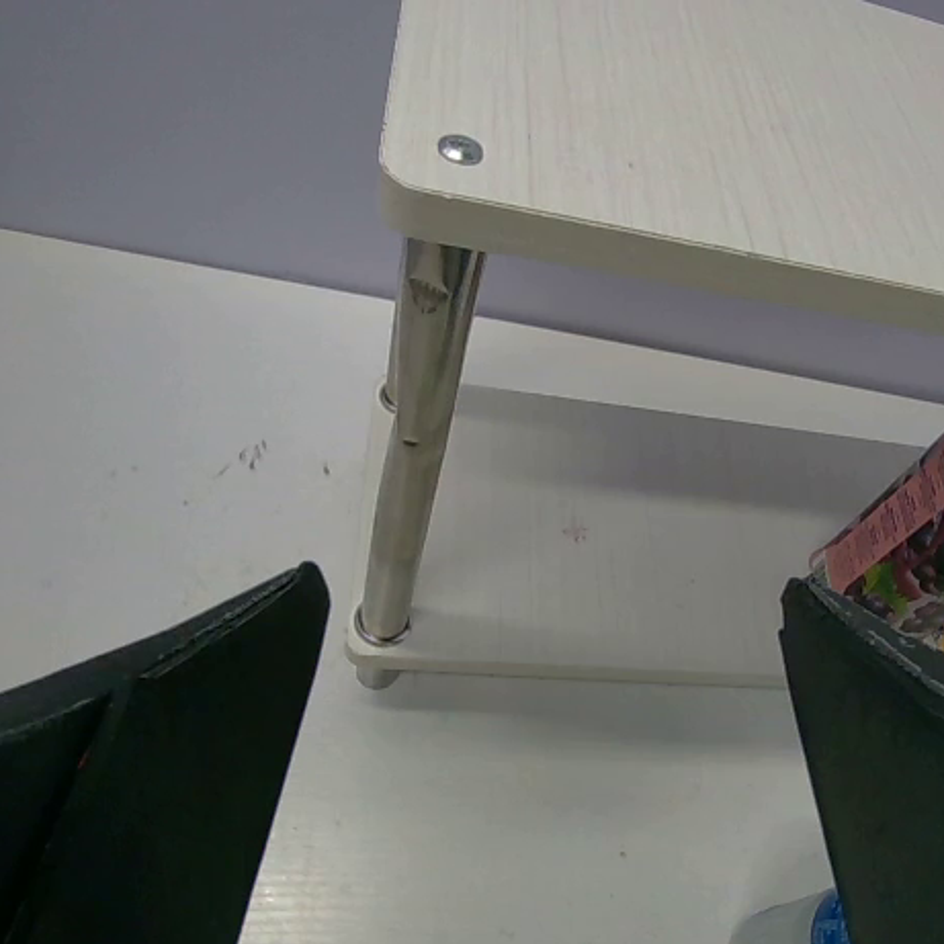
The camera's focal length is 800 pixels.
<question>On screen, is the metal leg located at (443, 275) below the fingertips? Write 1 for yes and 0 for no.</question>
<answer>0</answer>
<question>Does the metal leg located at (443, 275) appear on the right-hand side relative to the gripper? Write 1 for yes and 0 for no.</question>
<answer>0</answer>
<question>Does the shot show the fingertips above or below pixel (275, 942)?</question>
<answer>above</answer>
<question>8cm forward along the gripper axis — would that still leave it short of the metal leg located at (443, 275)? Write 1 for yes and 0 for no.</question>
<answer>1</answer>
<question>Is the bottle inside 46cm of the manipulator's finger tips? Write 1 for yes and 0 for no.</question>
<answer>1</answer>
